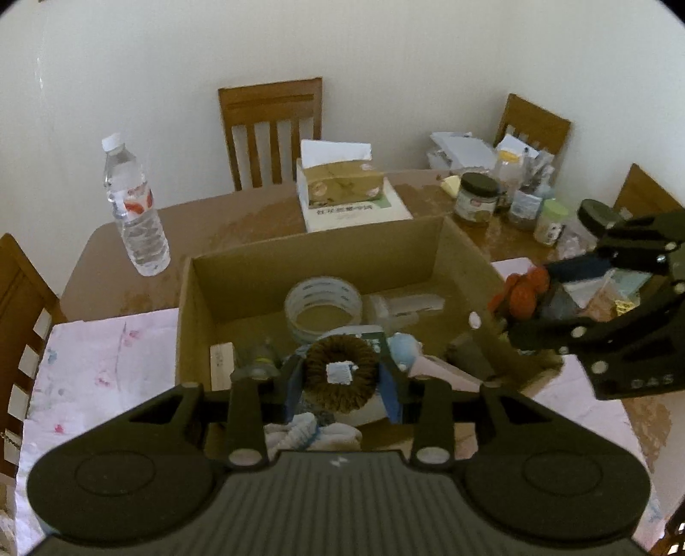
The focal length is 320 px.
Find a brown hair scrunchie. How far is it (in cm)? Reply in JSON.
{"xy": [343, 398], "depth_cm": 14.2}
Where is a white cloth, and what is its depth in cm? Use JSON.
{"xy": [98, 369], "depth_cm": 30.1}
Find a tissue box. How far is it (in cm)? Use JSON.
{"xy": [353, 180], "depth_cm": 49.3}
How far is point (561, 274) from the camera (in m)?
0.182
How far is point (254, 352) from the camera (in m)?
0.292
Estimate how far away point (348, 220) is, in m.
0.492
